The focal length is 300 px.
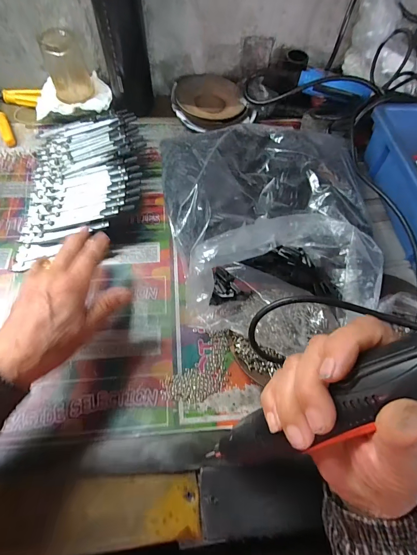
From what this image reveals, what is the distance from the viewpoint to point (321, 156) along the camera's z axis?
0.40 m

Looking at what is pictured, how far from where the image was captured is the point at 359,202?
370 millimetres

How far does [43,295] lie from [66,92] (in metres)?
0.39

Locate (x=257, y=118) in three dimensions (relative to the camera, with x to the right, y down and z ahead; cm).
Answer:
(8.5, -27.2, 51.5)

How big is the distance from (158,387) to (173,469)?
0.07 m

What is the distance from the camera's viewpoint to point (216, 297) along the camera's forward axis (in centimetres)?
34.1

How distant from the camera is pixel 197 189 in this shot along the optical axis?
1.106 ft

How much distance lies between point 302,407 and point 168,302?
20.8 cm

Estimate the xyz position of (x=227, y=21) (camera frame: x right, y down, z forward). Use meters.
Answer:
(0.029, -0.396, 0.466)

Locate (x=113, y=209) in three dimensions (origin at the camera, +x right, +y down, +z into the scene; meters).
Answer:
(-0.111, -0.079, 0.351)

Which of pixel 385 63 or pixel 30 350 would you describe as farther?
pixel 385 63

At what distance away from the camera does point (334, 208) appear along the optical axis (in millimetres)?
373

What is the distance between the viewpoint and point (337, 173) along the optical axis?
38.3 centimetres

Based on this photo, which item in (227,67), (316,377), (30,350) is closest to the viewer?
(316,377)

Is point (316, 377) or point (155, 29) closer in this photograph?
point (316, 377)

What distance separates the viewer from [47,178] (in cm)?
41.1

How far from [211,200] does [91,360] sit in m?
0.21

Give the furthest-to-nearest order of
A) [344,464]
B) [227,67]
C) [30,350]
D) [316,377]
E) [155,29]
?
[227,67]
[155,29]
[30,350]
[344,464]
[316,377]

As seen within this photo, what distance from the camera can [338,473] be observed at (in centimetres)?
18.7

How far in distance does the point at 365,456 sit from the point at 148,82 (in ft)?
1.83

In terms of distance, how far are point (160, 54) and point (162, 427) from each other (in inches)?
21.70

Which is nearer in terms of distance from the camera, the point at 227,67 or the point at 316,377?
the point at 316,377

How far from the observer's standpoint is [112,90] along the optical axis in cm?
49.0
